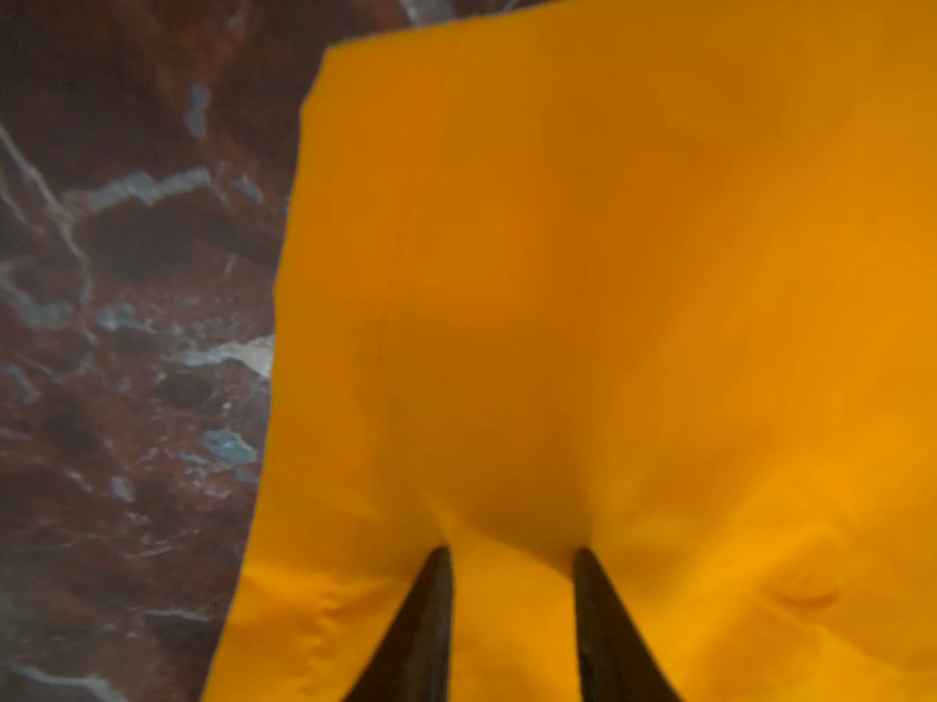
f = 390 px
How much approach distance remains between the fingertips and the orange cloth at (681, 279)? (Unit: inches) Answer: 0.6 inches.
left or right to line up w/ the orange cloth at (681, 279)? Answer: Right.
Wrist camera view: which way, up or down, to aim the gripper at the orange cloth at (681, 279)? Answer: Up.
